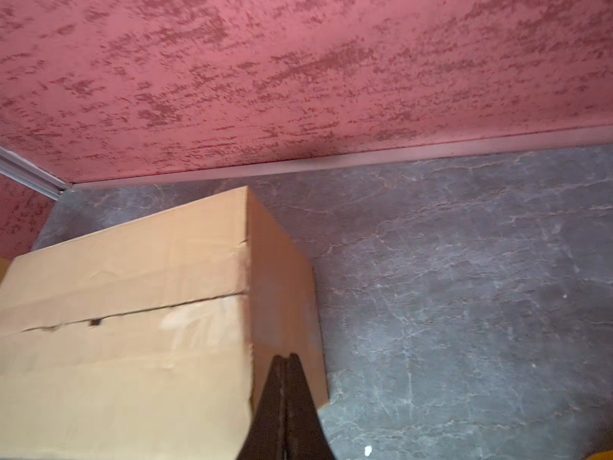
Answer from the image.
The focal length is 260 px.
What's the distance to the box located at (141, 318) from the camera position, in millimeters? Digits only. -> 144
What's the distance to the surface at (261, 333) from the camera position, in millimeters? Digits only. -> 138
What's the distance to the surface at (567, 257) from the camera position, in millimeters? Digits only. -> 251
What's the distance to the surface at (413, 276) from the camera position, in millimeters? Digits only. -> 277
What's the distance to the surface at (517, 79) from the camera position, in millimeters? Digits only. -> 261
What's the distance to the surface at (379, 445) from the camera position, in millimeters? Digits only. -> 232
